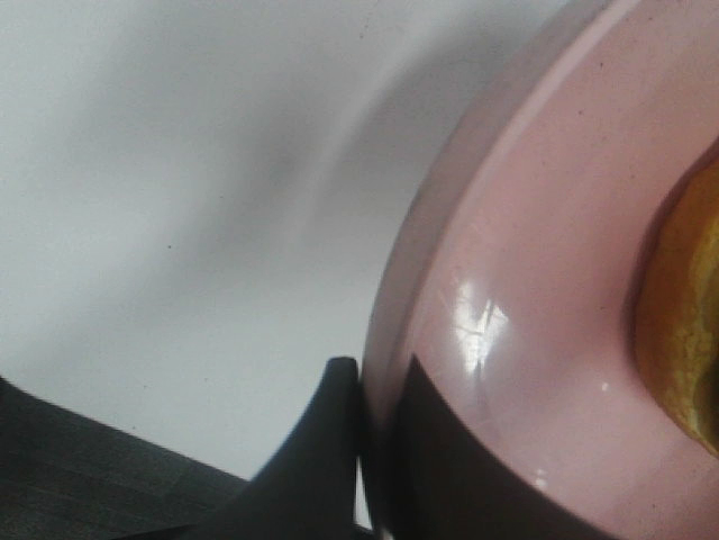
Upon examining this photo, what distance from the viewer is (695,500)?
0.540 feet

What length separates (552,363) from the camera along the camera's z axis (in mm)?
142

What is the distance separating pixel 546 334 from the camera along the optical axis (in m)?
0.138

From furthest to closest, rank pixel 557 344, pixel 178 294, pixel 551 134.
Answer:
1. pixel 178 294
2. pixel 557 344
3. pixel 551 134

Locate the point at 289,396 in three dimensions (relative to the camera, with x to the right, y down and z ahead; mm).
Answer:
(-30, 61, 235)

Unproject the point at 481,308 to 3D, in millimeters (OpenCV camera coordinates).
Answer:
(27, 13, 128)

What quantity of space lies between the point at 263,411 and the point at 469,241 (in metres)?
0.147

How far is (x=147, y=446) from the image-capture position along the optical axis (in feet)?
0.707

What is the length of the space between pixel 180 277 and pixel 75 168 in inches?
1.91

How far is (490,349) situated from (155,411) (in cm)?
13.7

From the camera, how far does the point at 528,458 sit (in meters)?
0.143

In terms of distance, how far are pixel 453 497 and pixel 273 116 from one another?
15.1 centimetres

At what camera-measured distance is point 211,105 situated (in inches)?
7.22

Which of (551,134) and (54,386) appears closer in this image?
(551,134)

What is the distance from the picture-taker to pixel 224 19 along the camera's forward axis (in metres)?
0.177

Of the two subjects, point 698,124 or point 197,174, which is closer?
point 698,124

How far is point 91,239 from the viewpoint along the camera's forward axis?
181mm
